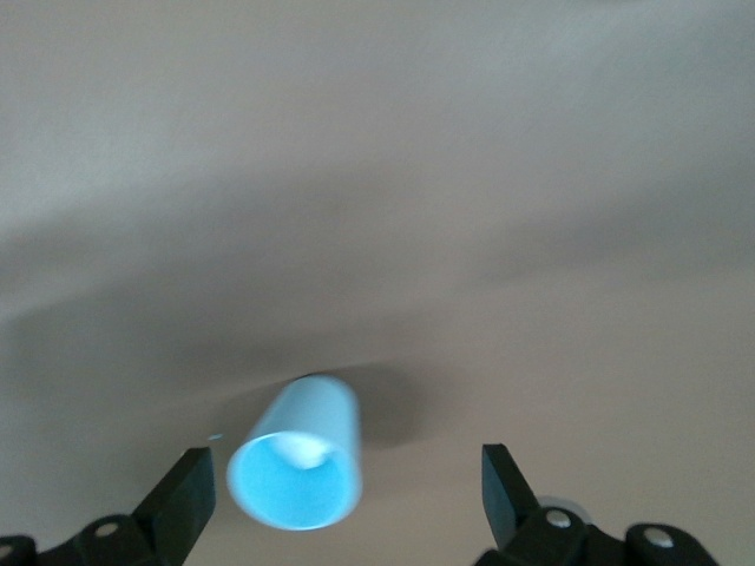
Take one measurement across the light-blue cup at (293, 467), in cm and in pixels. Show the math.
Physical size: about 9.5 cm
Edges: (289, 384), (296, 529)
Size in the image = sqrt((296 - 289)^2 + (529 - 384)^2) = 145 px
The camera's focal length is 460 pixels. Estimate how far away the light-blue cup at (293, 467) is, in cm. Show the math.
Depth = focal length * physical size / size in the image = 460 * 9.5 / 145 = 30.1 cm
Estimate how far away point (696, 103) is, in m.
0.27
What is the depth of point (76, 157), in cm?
30.0
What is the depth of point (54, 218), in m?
0.32
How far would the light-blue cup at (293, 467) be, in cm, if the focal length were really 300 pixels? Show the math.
Depth = focal length * physical size / size in the image = 300 * 9.5 / 145 = 19.7 cm
